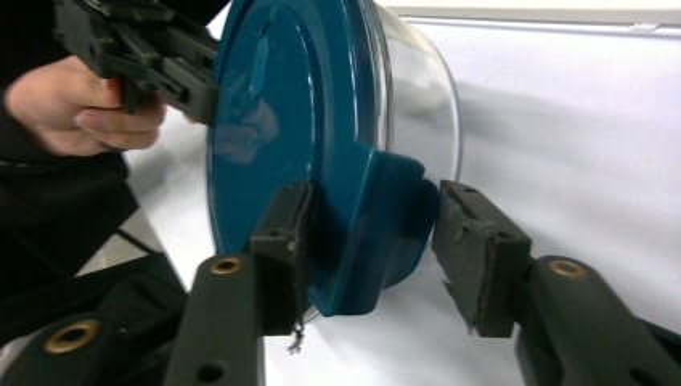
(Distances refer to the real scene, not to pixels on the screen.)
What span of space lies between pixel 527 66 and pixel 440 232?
16.0 cm

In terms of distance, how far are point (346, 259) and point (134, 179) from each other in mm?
374

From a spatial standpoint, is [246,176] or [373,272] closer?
[373,272]

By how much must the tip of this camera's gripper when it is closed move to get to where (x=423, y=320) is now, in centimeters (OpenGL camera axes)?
(2.9, -5.2, -4.5)

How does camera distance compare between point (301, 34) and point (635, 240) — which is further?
point (635, 240)

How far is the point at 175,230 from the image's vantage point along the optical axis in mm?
291

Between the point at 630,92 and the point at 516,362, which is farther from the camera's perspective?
the point at 630,92

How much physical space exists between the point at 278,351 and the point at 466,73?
200 mm

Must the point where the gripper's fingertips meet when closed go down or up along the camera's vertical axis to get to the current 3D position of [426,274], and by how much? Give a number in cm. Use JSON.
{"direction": "down", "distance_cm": 3.3}

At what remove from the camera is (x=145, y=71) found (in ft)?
0.626

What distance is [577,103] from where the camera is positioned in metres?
0.175

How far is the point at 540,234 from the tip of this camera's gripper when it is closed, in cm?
9.0

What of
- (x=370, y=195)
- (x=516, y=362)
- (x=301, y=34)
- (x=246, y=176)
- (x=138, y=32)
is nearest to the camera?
(x=370, y=195)

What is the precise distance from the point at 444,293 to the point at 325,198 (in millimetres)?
96

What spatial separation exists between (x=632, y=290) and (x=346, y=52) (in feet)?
0.439

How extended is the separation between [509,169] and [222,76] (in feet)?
0.515

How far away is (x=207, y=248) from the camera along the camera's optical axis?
259mm

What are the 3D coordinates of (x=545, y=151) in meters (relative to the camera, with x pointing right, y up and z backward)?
(0.101, 0.020, -0.171)

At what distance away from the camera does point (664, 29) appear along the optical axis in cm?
16.9

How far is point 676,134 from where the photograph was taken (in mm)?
146

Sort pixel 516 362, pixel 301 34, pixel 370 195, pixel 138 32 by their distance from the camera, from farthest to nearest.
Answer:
pixel 138 32, pixel 516 362, pixel 301 34, pixel 370 195

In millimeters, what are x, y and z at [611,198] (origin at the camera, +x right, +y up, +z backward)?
(114, -3, -146)

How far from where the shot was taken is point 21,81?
0.845 ft

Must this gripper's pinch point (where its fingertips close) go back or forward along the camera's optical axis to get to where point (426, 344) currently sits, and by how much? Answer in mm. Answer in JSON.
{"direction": "forward", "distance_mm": 40}

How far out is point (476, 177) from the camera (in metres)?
0.182

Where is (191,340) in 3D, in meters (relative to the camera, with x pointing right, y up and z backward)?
(-0.020, -0.020, -0.047)

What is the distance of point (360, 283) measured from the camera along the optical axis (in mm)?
88
